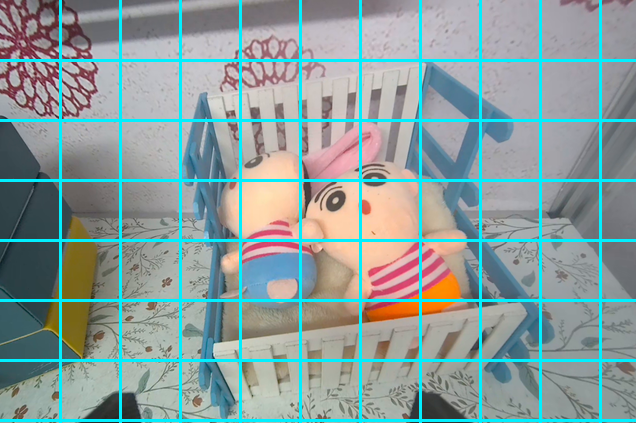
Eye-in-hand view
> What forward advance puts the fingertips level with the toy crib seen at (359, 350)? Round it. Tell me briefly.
The toy crib seen at (359, 350): 0.14 metres.
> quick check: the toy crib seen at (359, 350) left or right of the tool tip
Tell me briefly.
Right, judging by the image.
